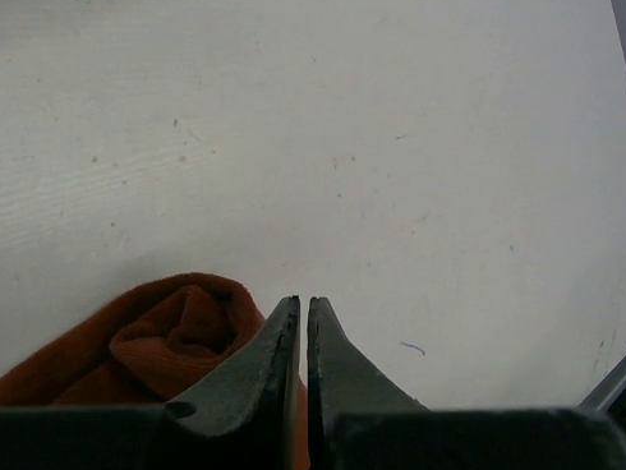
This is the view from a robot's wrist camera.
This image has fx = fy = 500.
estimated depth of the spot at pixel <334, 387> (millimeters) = 82
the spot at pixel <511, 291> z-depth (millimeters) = 401
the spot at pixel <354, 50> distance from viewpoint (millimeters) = 326
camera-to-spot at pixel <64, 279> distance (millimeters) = 222
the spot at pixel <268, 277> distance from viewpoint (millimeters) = 278
